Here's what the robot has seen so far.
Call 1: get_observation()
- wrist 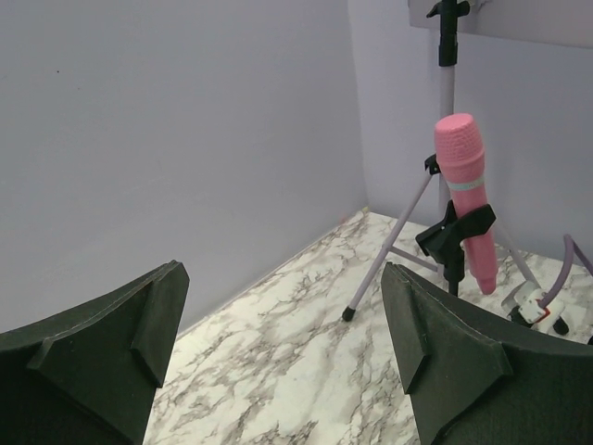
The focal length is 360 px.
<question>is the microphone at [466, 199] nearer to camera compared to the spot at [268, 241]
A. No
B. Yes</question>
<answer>B.</answer>
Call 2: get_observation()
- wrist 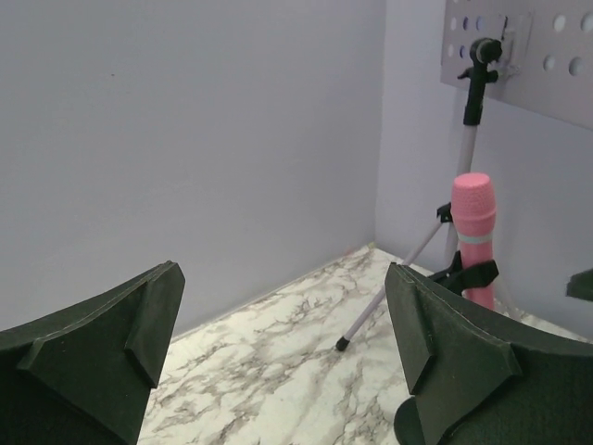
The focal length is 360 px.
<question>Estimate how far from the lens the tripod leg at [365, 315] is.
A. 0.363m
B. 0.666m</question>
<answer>B.</answer>
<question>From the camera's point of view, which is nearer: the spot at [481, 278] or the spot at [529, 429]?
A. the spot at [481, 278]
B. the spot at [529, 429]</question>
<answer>B.</answer>
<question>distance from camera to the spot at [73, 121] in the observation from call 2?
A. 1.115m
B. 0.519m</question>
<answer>B.</answer>
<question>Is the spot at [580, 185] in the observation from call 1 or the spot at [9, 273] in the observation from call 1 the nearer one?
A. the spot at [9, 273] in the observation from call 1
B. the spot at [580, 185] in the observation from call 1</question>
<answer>A.</answer>
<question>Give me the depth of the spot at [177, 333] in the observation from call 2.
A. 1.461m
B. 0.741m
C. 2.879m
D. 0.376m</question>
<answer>B.</answer>
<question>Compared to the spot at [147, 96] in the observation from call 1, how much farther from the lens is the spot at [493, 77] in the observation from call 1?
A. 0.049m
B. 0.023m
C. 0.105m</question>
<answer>C.</answer>
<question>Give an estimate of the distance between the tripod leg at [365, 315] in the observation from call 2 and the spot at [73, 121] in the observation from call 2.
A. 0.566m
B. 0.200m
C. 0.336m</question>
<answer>A.</answer>
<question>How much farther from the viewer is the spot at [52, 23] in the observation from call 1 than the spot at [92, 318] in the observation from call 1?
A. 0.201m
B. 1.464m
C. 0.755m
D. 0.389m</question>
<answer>D.</answer>
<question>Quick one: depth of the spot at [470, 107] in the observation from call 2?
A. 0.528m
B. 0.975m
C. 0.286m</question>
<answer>A.</answer>
